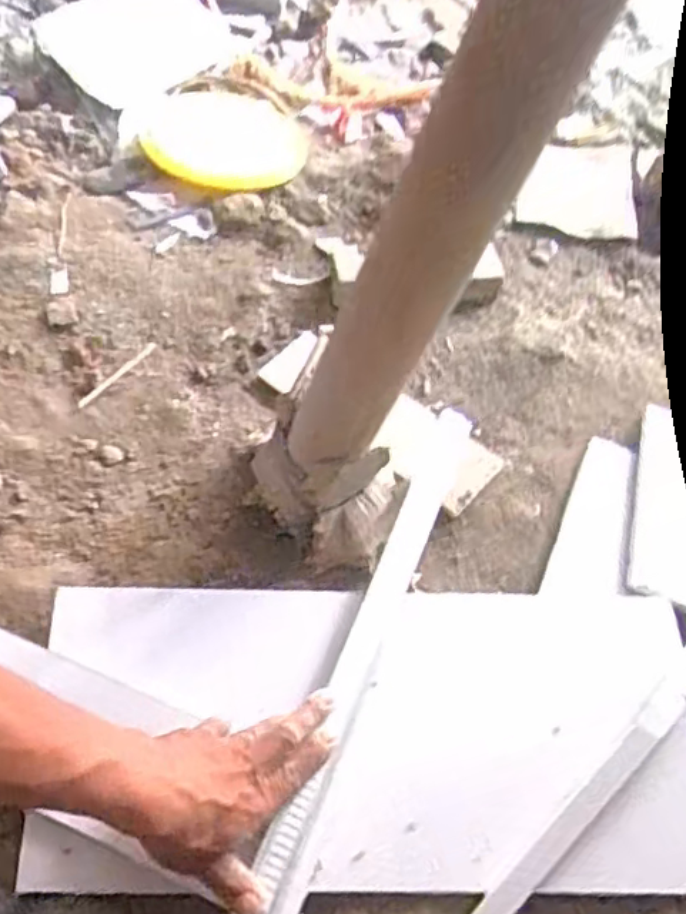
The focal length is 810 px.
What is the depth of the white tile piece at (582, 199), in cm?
97.1
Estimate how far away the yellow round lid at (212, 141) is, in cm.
97.4
